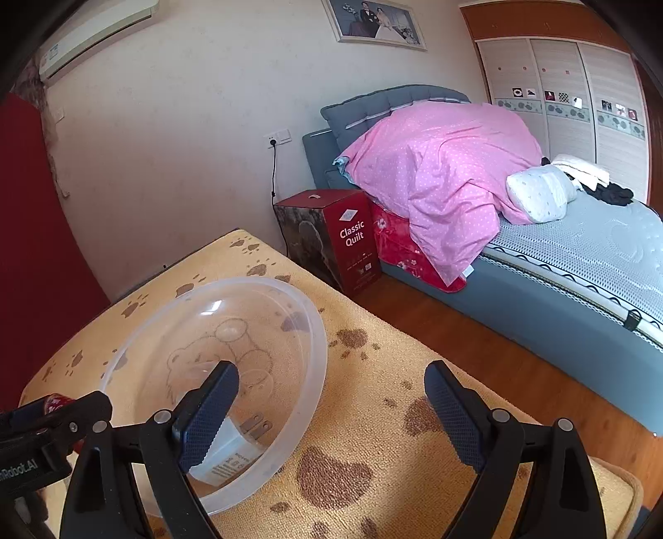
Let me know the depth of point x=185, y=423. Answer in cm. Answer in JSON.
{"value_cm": 7}
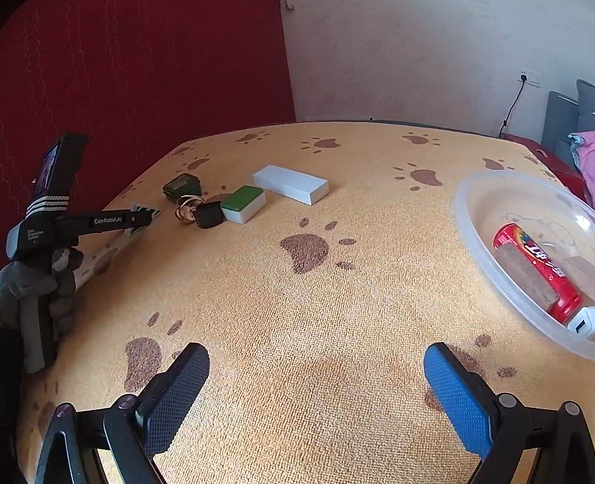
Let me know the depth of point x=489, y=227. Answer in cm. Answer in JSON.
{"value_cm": 21}
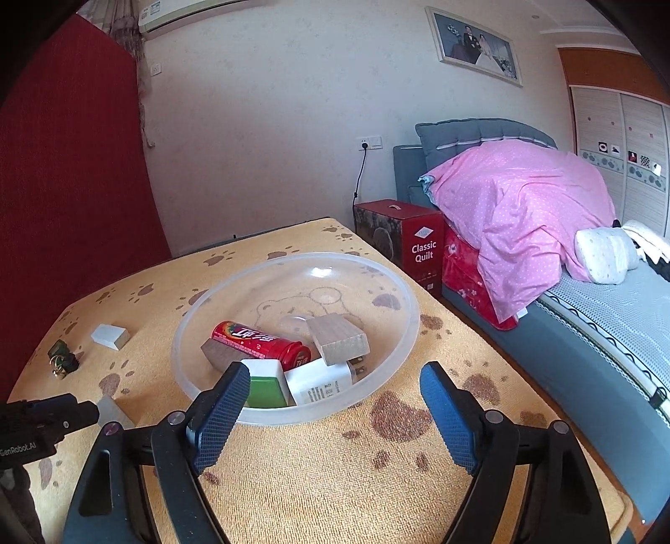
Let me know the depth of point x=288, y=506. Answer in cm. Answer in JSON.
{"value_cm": 11}
